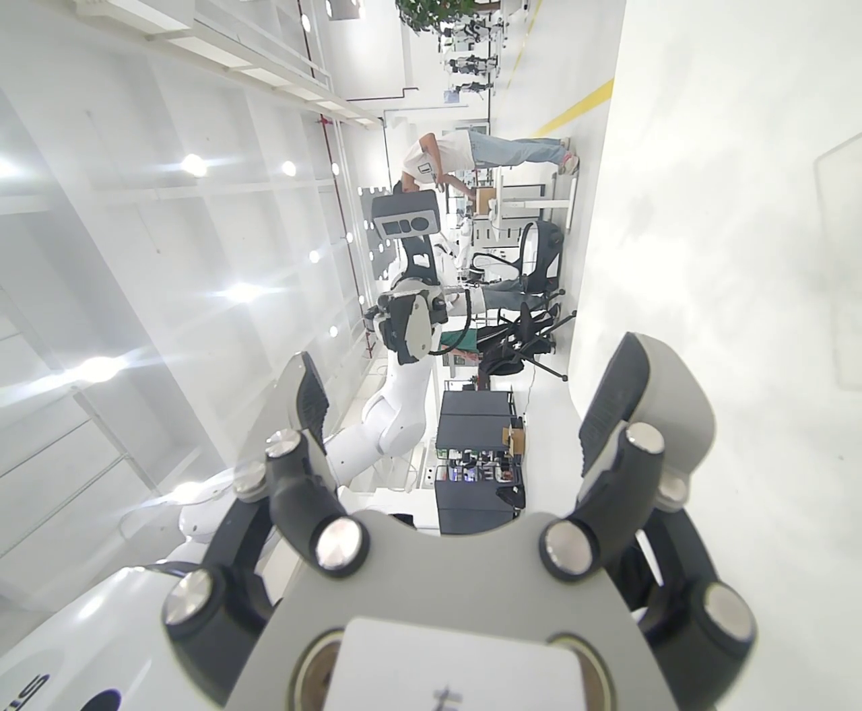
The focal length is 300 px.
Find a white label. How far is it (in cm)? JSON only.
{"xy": [390, 665], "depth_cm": 4.4}
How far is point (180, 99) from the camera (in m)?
3.274
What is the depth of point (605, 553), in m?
0.057
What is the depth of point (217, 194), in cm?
355.9
